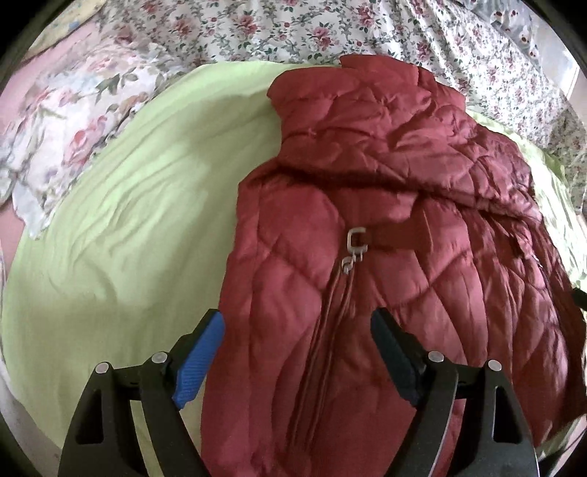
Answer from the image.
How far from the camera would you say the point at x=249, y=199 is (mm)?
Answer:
approximately 206 mm
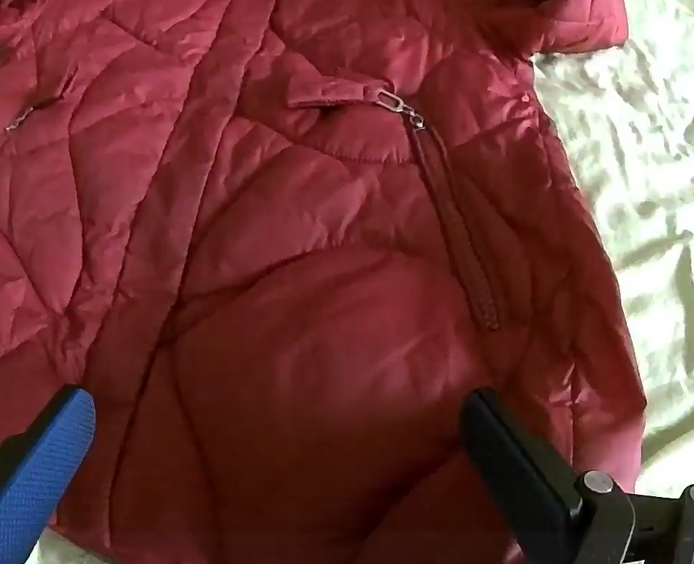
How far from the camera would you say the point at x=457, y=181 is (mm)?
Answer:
approximately 218 mm
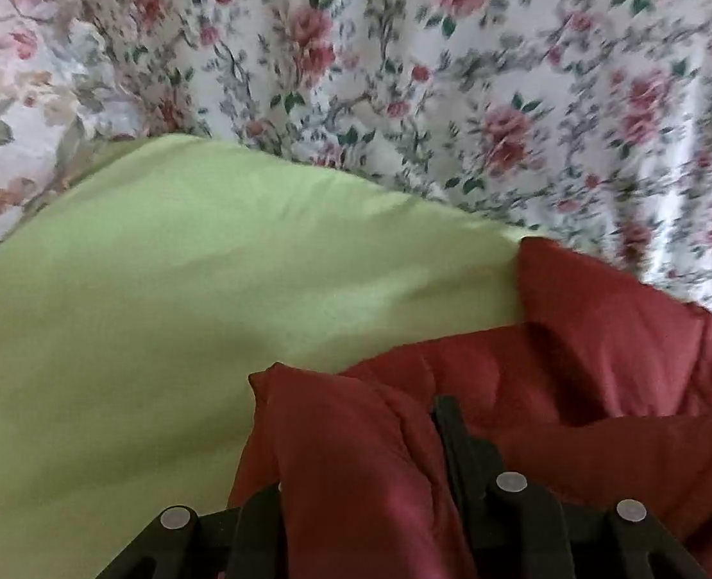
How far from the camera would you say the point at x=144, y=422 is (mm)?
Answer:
approximately 194 mm
